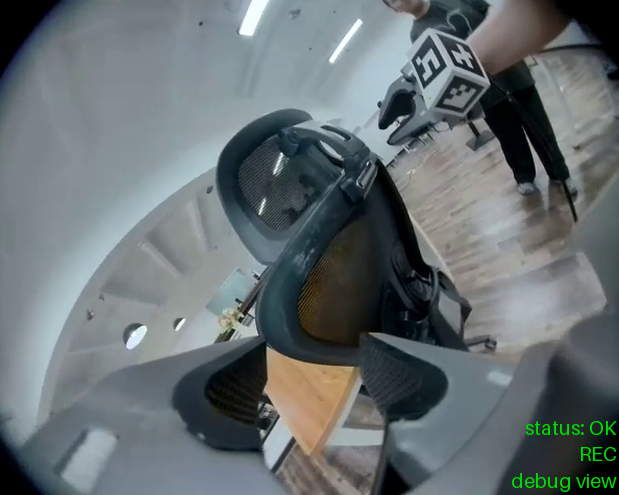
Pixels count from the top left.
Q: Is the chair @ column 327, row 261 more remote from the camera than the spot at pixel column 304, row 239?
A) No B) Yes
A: B)
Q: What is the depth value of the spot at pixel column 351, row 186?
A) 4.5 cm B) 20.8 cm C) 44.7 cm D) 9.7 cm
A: B)
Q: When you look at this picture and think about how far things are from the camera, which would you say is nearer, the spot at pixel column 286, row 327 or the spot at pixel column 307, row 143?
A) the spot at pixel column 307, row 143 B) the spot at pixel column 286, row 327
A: B)
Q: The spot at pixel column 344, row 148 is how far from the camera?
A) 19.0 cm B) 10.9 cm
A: A)
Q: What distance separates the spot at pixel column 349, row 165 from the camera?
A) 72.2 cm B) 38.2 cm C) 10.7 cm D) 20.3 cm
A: D)
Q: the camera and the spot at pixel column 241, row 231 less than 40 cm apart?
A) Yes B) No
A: A)
